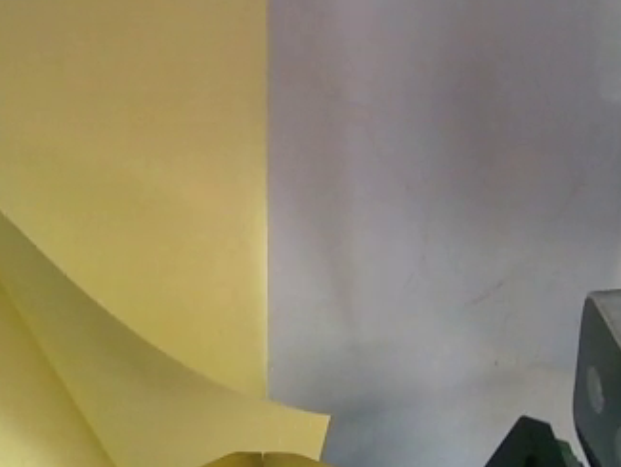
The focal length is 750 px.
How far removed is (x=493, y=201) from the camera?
25.2cm

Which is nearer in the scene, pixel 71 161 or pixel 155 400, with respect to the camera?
pixel 71 161

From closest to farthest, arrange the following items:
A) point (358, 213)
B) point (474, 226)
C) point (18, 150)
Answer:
point (18, 150) → point (358, 213) → point (474, 226)

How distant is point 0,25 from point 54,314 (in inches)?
2.01

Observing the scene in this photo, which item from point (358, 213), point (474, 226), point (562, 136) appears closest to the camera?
point (358, 213)

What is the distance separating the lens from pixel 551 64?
259 mm

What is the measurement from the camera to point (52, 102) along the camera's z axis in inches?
4.75

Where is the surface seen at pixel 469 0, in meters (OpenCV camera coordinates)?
(0.043, -0.064, 0.209)

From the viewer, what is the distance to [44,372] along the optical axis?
0.134 m

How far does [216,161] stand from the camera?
0.501 ft

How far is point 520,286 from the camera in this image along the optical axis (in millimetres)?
288

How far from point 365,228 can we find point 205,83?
0.070 metres

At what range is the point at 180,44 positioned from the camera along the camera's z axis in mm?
138

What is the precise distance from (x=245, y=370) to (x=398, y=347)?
6.7 cm

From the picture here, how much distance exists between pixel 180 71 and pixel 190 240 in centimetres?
3.4

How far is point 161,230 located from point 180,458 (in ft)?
0.180

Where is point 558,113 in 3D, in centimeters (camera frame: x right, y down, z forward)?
(8.8, -4.3, 27.4)

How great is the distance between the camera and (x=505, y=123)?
0.245 meters

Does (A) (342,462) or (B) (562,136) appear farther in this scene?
(B) (562,136)

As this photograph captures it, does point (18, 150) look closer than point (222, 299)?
Yes

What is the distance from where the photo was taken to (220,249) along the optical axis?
0.160 meters

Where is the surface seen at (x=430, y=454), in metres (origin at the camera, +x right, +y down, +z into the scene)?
(0.041, 0.076, 0.266)

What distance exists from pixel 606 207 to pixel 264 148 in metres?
0.223
